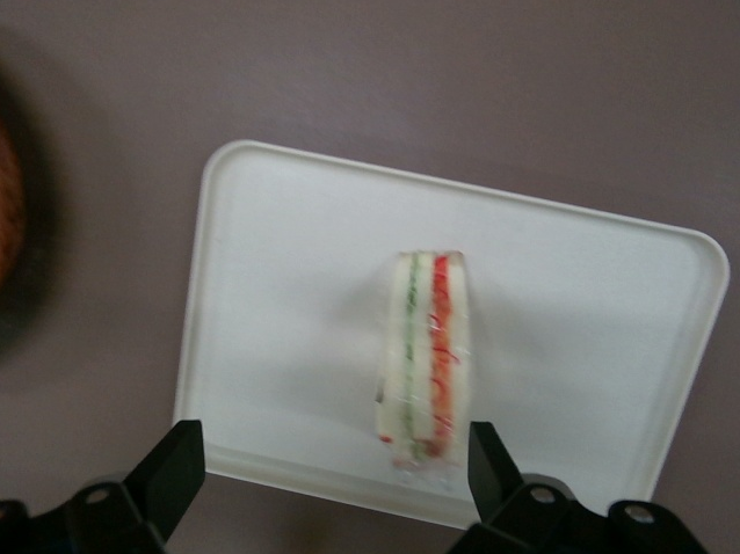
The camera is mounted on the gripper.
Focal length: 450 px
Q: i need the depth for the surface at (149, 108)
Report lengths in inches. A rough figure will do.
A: 13
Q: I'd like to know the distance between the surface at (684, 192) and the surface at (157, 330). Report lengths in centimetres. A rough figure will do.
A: 41
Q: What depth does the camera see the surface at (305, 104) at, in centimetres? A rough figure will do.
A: 32
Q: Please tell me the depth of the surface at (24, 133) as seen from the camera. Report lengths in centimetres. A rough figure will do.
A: 34
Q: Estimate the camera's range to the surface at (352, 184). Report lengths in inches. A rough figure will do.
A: 13
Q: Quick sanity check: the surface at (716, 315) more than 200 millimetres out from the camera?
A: yes
